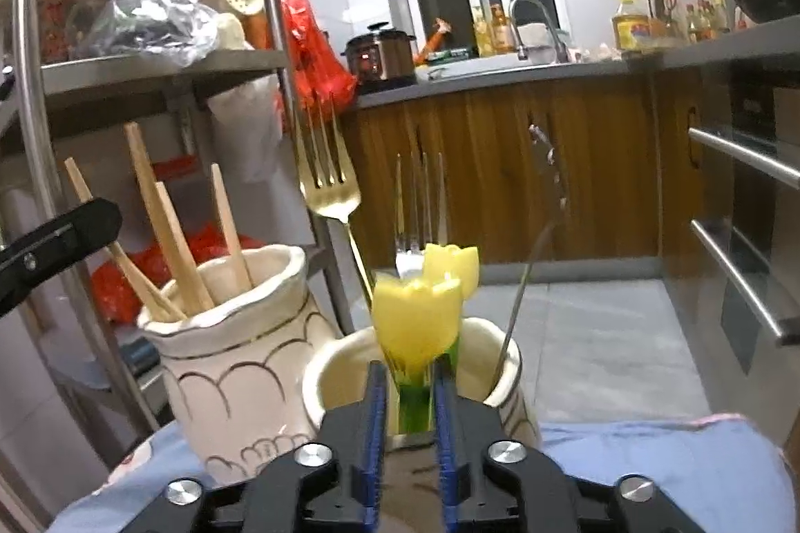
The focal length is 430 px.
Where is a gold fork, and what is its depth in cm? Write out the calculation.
Location: (328, 181)
Endpoints: (315, 214), (360, 199)
Span in pixels = √((360 - 315)² + (214 - 199)²) = 47 px
Real span ≈ 2.1 cm
Depth = focal length × real span / span in pixels = 430 × 2.1 / 47 = 19.2 cm
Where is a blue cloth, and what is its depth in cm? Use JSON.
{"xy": [716, 468], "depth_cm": 17.6}
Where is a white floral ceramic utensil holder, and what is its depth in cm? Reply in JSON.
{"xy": [232, 362], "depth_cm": 14.4}
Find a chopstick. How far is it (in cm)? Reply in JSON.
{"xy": [159, 306], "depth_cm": 16.3}
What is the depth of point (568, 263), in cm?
146.7
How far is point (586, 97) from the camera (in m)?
1.215
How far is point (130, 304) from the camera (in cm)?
54.8
